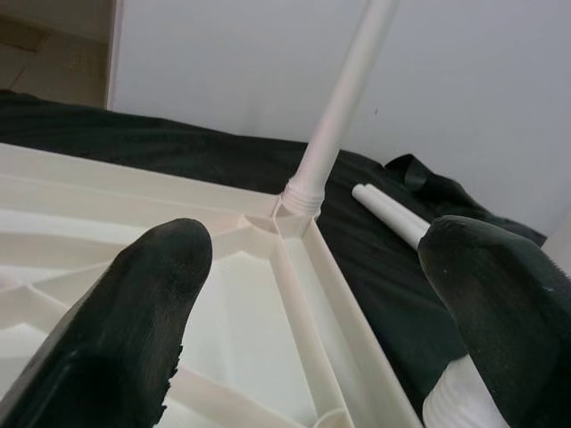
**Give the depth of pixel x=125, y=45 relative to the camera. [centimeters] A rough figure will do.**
64 cm.

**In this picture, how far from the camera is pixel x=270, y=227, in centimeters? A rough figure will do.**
43 cm.

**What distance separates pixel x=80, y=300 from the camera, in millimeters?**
62 mm.

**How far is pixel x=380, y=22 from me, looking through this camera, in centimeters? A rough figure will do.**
38 cm.

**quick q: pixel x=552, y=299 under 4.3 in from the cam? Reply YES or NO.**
YES.

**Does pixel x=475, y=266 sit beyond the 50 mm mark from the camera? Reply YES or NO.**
YES.

